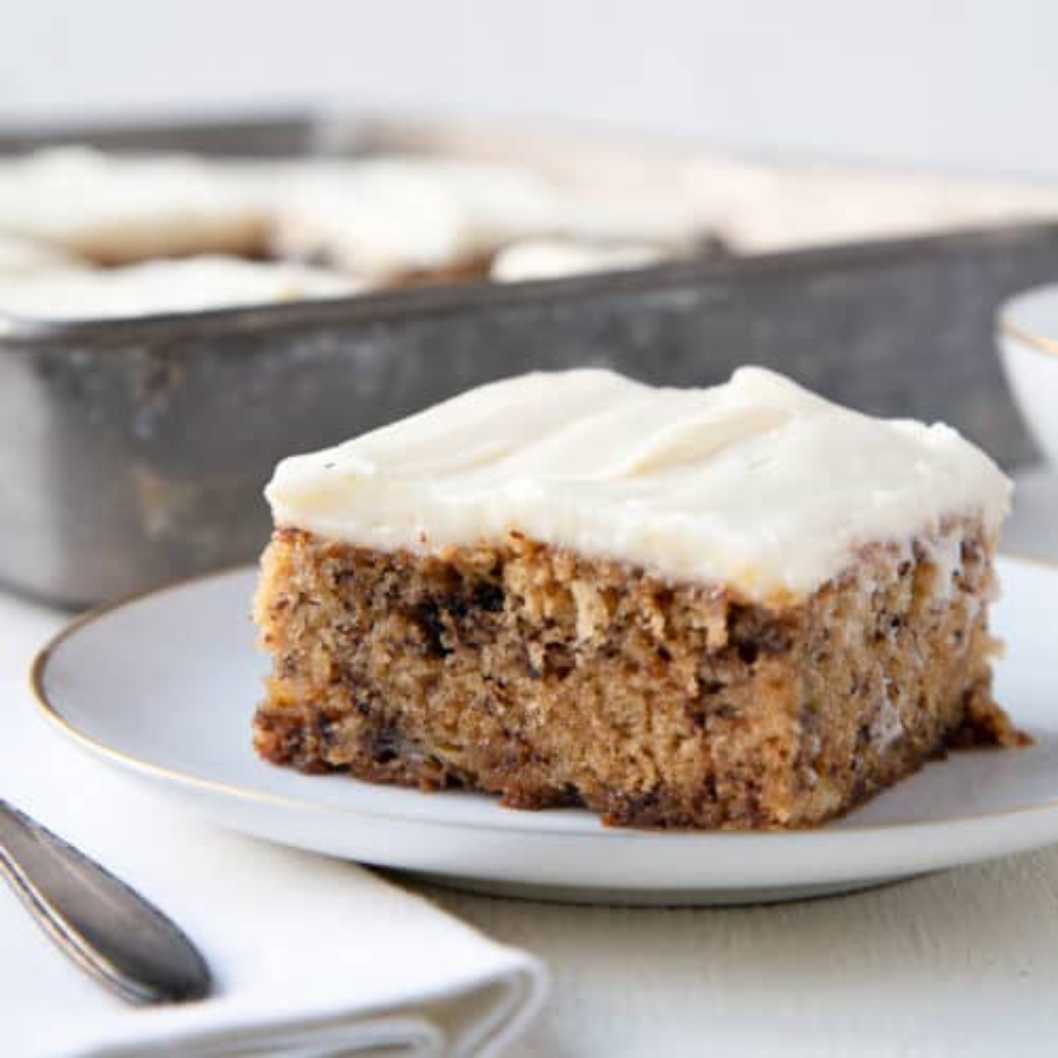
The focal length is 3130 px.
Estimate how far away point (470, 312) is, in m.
0.494
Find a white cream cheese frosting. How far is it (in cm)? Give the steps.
Pixel: (648, 477)
Edges: (274, 477), (1010, 489)
Apparent size = sqrt((1010 - 274)^2 + (489 - 477)^2) = 736 px
Actual size ≈ 8.9 cm
Distance from the camera = focal length * actual size / apparent size = 3130 * 8.9 / 736 = 37.8 cm
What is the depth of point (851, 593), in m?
0.365
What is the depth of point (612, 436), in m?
0.387
